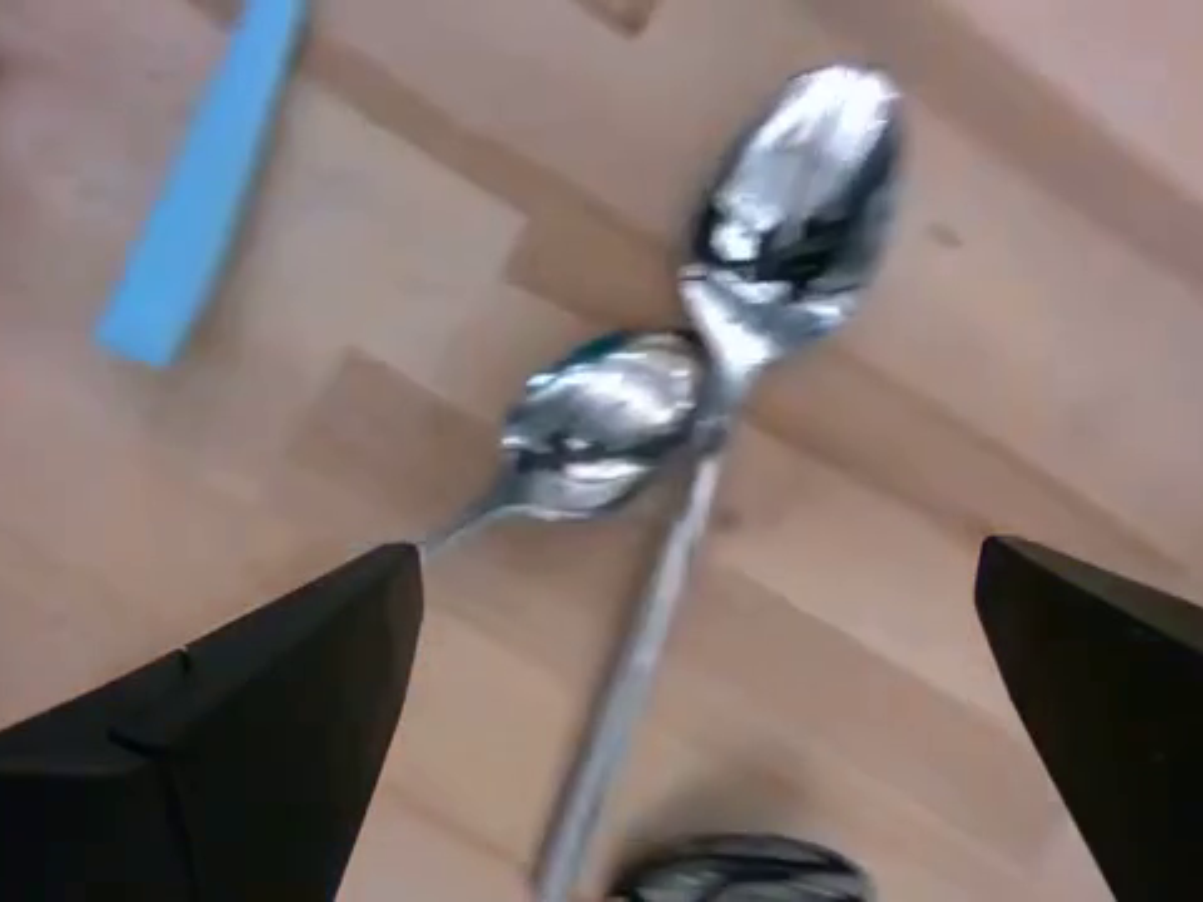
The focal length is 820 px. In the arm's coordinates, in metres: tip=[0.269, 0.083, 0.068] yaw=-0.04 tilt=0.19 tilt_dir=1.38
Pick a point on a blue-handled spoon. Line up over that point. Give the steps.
Blue-handled spoon: pixel (209, 174)
Where the gripper would land: (680, 468)
Offset right in the image ≈ -0.095 m
Offset up in the image ≈ 0.062 m
Image right, in the arm's axes = (cos(yaw), sin(yaw)) = (cos(-0.04), sin(-0.04)) = (0.999, -0.040)
Image up, in the arm's axes = (-sin(yaw), cos(yaw)) = (0.040, 0.999)
Move = offset right × image right + offset up × image up = -0.095 × (0.999, -0.040) + 0.062 × (0.040, 0.999) = (-0.092, 0.066) m
New position = tip + move = (0.269, 0.083) + (-0.092, 0.066) = (0.177, 0.149) m
Distance to move = √((-0.092)² + 0.066²) = 0.113 m
Already lined up (within 0.02 m)? 0.113 ≥ 0.02, so no
